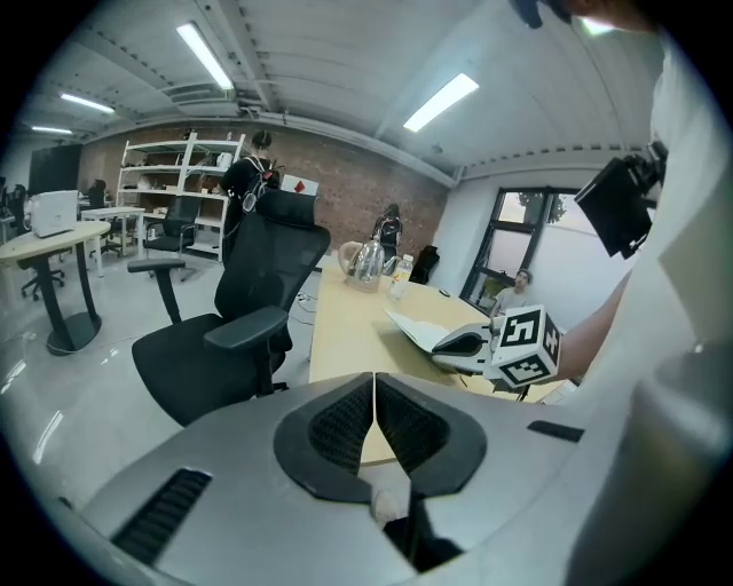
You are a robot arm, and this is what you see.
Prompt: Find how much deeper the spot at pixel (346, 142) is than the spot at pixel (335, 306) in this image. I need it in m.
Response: About 2.01 m.

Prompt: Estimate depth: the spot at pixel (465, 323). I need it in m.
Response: About 0.72 m.

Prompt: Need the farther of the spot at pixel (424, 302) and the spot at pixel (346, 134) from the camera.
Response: The spot at pixel (346, 134).

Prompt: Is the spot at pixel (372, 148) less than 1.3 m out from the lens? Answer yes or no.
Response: No.

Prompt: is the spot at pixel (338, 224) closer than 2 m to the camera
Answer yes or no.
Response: No.

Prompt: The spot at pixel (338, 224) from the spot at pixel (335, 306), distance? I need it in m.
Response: About 2.90 m.

